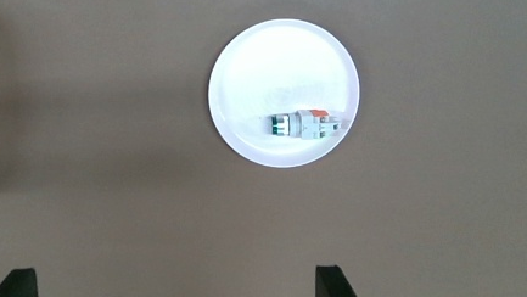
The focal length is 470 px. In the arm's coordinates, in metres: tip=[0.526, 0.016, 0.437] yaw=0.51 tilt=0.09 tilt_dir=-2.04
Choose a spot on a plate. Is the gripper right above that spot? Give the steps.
Plate: at (273, 60)
Where the gripper would land: (221, 94)
Error right in the picture: about 0.064 m
Error up in the picture: about 0.042 m
Picture right, in the arm's axes = (cos(yaw), sin(yaw)) = (cos(0.51), sin(0.51)) = (0.873, 0.488)
Picture up, in the arm's axes = (-sin(yaw), cos(yaw)) = (-0.488, 0.873)
Move = error right * picture right + error up * picture up = 0.064 * (0.873, 0.488) + 0.042 * (-0.488, 0.873) = (0.035, 0.068) m
Goal = tip + move = (0.526, 0.016) + (0.035, 0.068) = (0.561, 0.084) m
Length of the move = sqrt(0.035^2 + 0.068^2) = 0.076 m
Lined up (within 0.02 m)? 0.076 >= 0.02, so no
